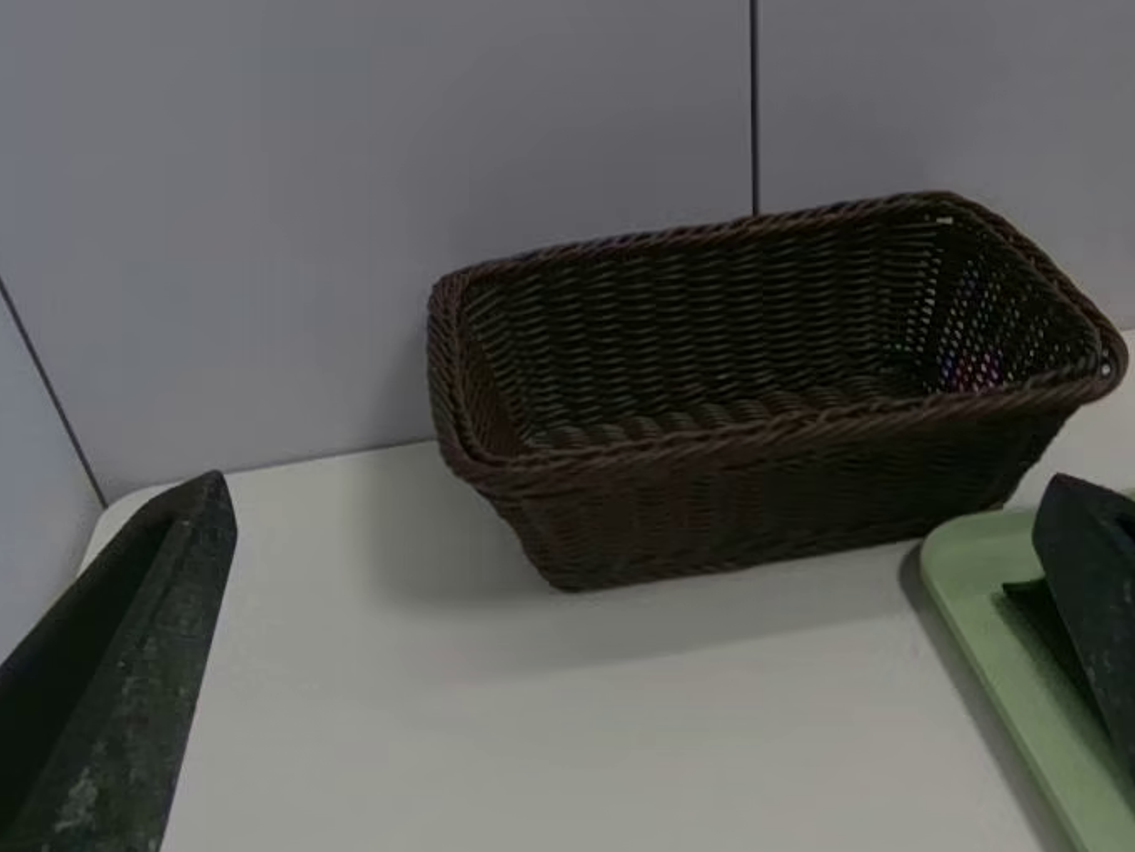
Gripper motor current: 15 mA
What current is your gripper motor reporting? 15 mA
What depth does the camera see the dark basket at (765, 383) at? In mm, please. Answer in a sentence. The distance from the camera to the dark basket at (765, 383) is 608 millimeters.
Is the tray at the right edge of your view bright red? No, it's light green.
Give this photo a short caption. Empty woven basket on a white surface
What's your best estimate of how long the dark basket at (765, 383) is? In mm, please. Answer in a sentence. Measured end to end, the dark basket at (765, 383) is approximately 286 millimeters.
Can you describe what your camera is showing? A dark brown wicker basket sits on a white surface against a grey panelled wall, with part of a green tray at the right and dark gripper fingers at both sides.
